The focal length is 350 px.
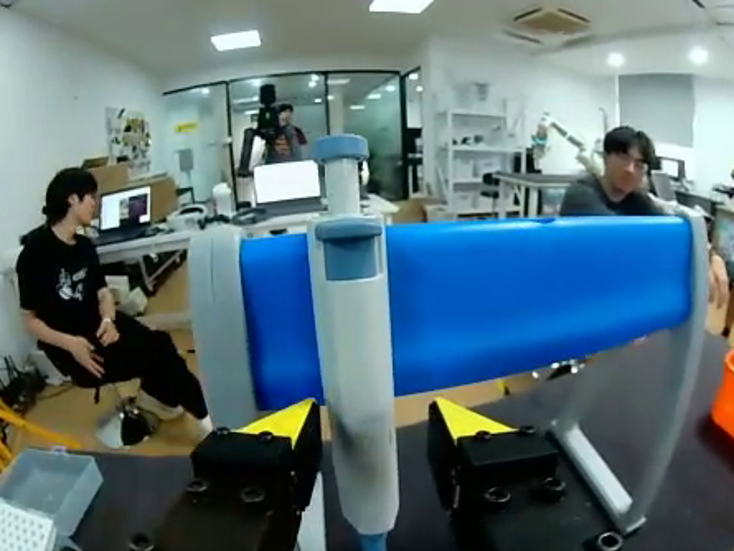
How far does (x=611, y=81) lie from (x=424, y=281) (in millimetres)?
6698

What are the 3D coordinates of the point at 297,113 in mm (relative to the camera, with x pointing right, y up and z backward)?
(-1124, 2619, -5150)

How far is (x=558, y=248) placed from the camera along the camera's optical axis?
14.0 centimetres

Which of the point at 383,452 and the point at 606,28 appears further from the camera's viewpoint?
the point at 606,28

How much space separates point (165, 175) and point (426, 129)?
3.99 metres

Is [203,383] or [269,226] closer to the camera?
[203,383]

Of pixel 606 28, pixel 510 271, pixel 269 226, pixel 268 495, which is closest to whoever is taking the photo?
pixel 268 495

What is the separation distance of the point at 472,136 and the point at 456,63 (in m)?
1.04

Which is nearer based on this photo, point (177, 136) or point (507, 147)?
point (507, 147)

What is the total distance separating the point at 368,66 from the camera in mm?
4989

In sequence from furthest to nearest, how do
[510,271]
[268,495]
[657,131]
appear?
[657,131], [510,271], [268,495]

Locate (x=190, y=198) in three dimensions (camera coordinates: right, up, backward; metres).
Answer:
(-2.326, 1.003, -4.123)

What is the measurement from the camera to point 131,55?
117.48 inches

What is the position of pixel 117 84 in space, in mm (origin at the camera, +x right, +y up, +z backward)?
(-2983, 2257, -2920)

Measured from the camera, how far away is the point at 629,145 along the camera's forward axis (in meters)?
0.90

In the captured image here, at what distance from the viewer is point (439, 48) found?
3.87 metres

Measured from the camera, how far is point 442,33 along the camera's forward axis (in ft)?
12.32

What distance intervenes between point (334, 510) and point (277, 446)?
10.23 inches

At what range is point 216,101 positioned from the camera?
15.663 ft

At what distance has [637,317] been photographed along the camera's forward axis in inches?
5.88

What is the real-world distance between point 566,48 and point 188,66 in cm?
540.5

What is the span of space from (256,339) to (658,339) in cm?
65.4

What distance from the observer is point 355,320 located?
101 millimetres
